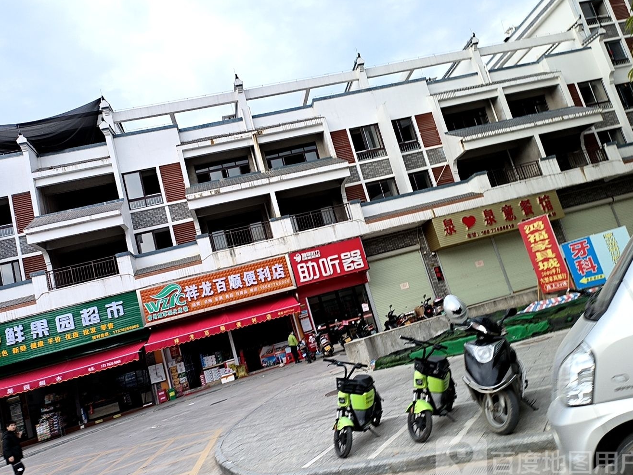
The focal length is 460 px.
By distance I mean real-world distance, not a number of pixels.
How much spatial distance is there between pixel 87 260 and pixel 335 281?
37.4 feet

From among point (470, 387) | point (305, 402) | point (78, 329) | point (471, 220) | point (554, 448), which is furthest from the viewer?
point (471, 220)

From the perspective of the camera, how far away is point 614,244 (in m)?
11.7

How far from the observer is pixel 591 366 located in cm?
291

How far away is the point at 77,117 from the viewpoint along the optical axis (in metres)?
21.5

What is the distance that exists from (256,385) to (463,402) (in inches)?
416

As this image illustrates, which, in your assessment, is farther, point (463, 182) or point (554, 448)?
point (463, 182)

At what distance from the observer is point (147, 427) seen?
12.6m

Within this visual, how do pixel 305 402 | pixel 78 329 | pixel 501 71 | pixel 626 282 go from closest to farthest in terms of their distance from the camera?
pixel 626 282 → pixel 305 402 → pixel 78 329 → pixel 501 71

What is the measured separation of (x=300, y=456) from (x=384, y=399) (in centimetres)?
230

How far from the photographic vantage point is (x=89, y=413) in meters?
18.0

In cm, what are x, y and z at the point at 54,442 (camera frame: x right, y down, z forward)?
(-913, 714, 1566)

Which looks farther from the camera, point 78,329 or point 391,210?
point 391,210

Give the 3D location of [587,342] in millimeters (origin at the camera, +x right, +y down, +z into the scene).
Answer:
(1744, 674, 2971)

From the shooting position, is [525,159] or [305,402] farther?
[525,159]

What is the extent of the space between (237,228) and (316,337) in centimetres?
663

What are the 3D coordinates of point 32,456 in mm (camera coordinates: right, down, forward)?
(-8546, 6605, 13542)

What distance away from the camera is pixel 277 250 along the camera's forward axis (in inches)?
760

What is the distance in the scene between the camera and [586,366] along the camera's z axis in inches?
116

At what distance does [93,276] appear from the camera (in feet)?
65.1

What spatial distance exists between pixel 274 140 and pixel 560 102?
52.7 ft

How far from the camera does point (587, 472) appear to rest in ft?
9.22

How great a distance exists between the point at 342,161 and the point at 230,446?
15501mm
